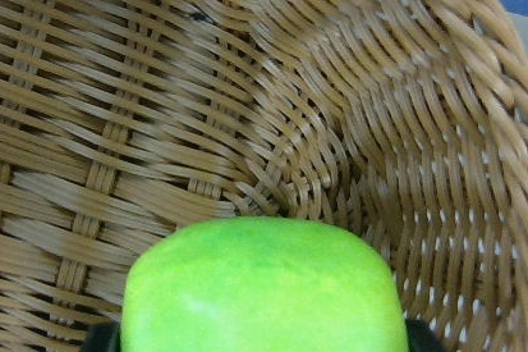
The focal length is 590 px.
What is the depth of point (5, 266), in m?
0.193
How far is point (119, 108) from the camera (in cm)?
19.2
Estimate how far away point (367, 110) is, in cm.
18.4
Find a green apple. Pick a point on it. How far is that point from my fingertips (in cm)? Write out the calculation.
Where the fingertips would meet: pixel (257, 351), depth ~ 16.0 cm
Green apple: pixel (265, 325), depth ~ 13.4 cm
Ahead = object depth - fingertip depth = 13.4 - 16.0 = -2.6 cm
Right of the fingertips ~ 0.0 cm
Down from the fingertips ~ -1.5 cm
Distance = sqrt(ahead**2 + right**2 + down**2) = sqrt((-2.6)**2 + 0.0**2 + (-1.5)**2) = 3.0 cm
